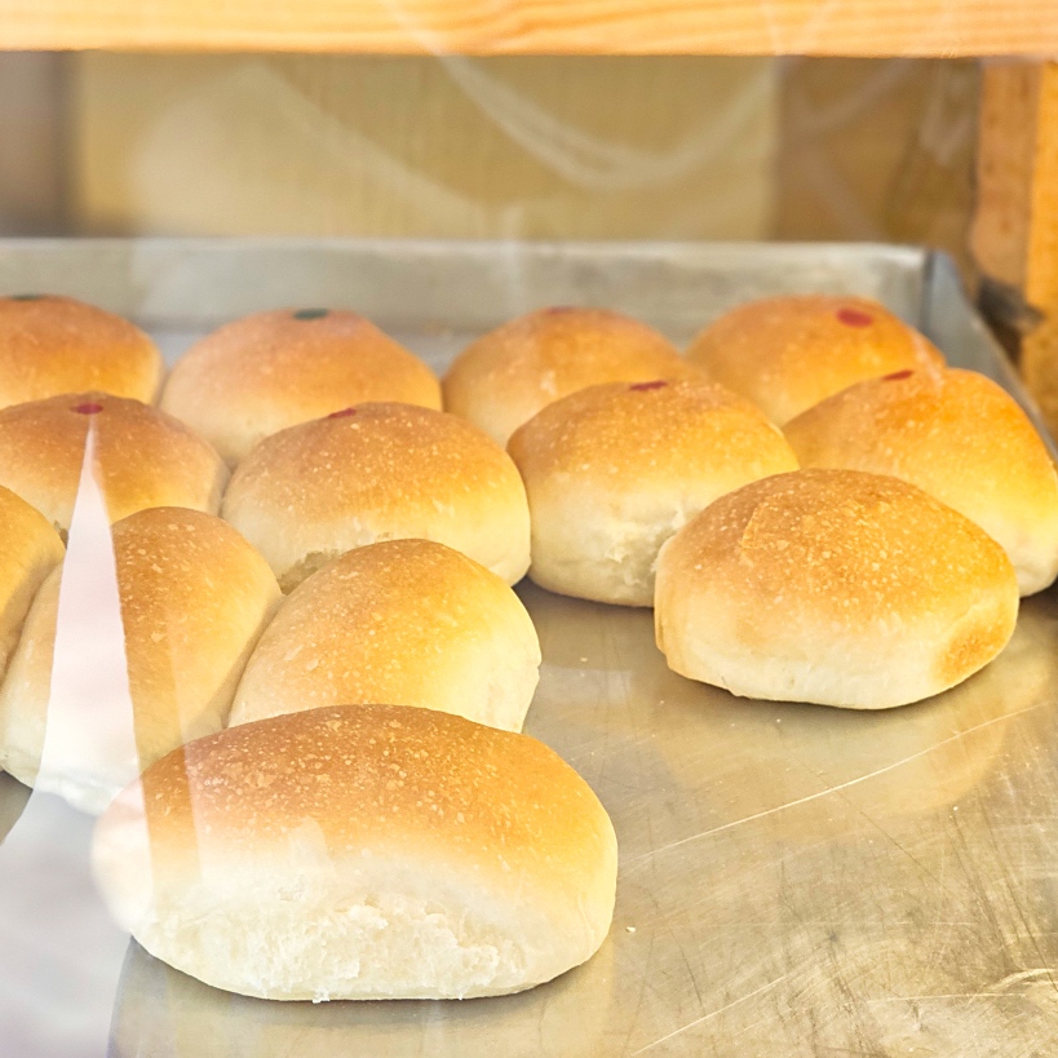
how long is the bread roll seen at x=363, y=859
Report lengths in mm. Approximately 110 millimeters
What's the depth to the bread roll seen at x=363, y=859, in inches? Approximately 19.6 inches
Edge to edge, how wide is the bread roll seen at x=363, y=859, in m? Approximately 0.061 meters
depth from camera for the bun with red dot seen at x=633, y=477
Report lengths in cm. Approximately 65.2 centimeters
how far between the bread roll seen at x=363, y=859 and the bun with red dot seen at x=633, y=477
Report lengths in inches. Approximately 7.6 inches
